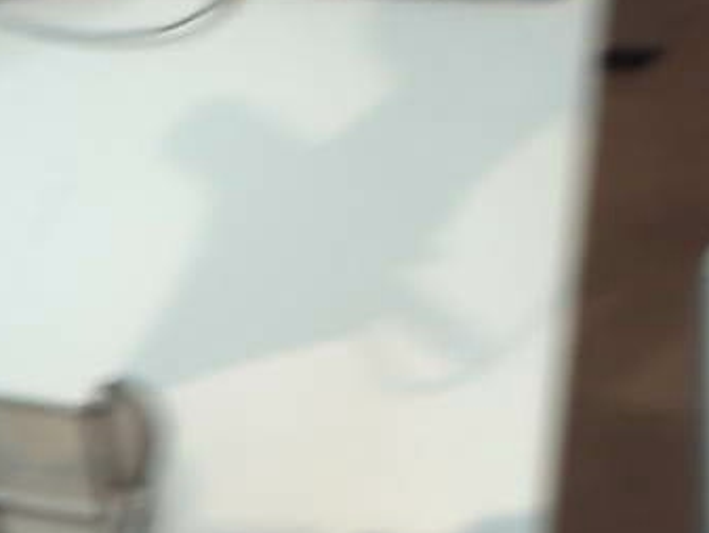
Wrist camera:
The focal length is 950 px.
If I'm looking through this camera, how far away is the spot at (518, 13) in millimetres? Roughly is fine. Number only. 523
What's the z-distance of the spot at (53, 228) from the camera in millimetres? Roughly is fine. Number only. 406
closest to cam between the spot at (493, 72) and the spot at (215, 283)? spot at (215, 283)
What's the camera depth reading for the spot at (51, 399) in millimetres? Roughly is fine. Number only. 348
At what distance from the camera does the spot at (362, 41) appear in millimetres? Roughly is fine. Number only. 503
